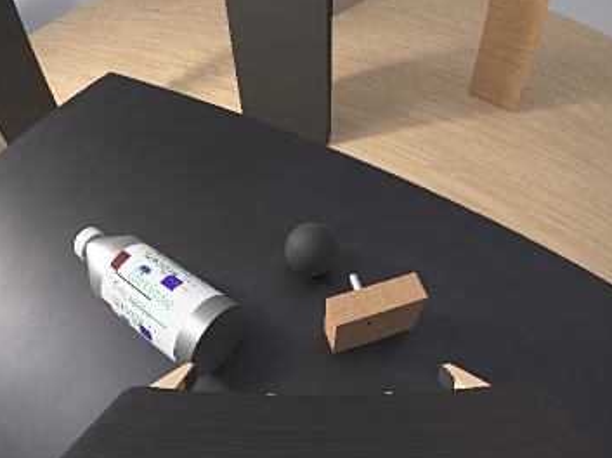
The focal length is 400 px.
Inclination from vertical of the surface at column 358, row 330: 0°
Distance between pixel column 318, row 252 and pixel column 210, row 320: 0.098 metres
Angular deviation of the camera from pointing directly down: 39°
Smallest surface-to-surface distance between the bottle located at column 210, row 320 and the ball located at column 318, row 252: 0.055 metres
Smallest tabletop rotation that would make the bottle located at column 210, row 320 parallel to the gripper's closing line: 33°
